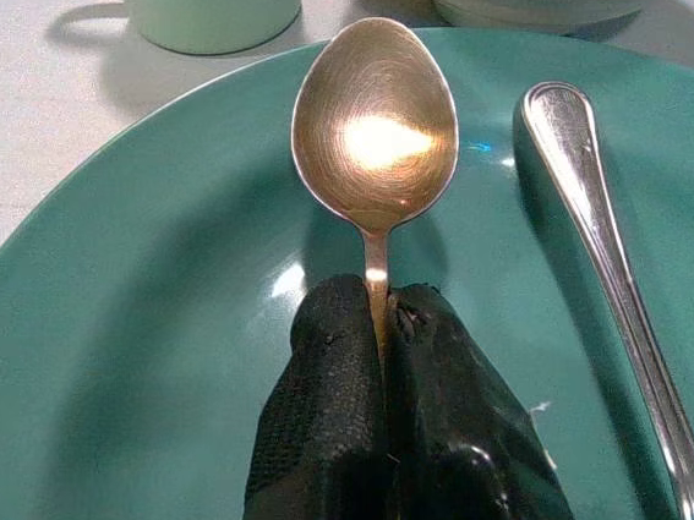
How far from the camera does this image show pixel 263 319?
126mm

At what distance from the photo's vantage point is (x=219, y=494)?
0.347 feet

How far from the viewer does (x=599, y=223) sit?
0.129 m

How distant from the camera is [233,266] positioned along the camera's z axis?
0.424 feet

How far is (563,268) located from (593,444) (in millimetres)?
44

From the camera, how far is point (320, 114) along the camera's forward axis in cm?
11.9

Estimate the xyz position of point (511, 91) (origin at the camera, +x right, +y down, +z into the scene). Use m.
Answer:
(0.049, -0.050, 0.149)

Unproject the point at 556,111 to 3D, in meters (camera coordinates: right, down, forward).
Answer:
(0.060, -0.042, 0.143)

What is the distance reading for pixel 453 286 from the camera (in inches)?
5.21

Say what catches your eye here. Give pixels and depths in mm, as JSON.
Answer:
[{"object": "gold spoon", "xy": [372, 122], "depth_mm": 118}]

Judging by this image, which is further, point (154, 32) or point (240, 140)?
point (154, 32)

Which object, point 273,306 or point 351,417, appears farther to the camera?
point 273,306

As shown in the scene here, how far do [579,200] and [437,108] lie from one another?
47 mm

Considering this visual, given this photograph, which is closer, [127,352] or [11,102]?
[127,352]

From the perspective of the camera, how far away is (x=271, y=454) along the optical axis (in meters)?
0.062

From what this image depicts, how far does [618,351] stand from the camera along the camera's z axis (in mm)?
121

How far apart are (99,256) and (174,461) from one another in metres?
0.050

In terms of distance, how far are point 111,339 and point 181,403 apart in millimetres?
21
